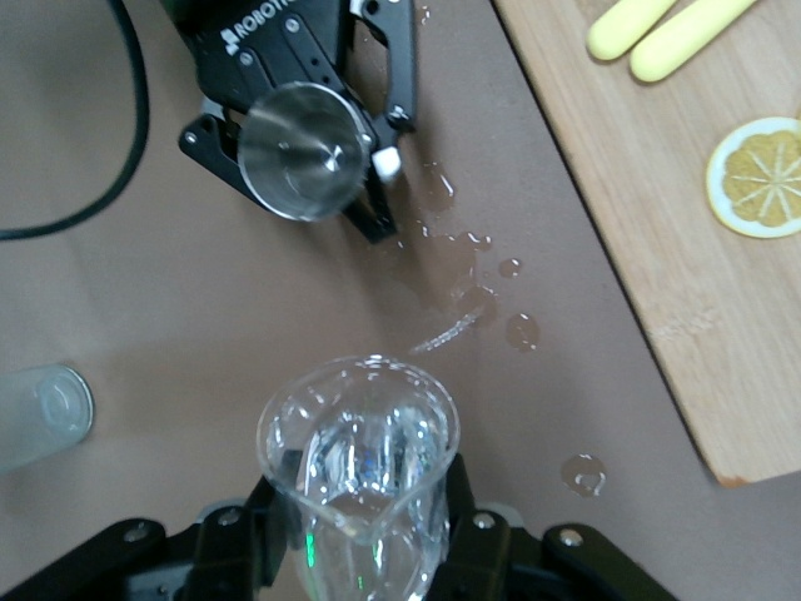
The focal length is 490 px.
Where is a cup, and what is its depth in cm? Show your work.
Position in the image: (45, 401)
Endpoints: (46, 366), (46, 455)
Apparent size = 455 - 366 = 89 px
Real size ≈ 6.9 cm
Depth = focal length × real size / apparent size = 490 × 6.9 / 89 = 38.0 cm
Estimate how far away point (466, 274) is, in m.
0.31
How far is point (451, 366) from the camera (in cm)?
31.5
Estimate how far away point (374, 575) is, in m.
0.12
